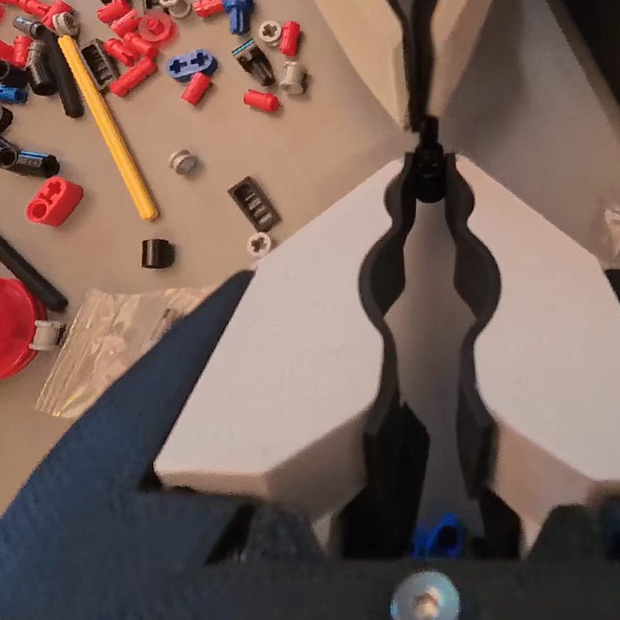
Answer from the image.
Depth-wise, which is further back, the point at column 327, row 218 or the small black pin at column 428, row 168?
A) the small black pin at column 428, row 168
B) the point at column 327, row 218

A

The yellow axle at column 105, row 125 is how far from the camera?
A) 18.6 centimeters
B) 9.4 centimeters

A

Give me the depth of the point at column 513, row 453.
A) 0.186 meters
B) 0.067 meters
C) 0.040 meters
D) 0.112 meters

B

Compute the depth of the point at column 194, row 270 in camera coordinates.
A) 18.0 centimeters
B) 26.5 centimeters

A

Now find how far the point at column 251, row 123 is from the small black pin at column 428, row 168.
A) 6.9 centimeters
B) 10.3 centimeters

A

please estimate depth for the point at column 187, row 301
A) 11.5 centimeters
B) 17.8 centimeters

B

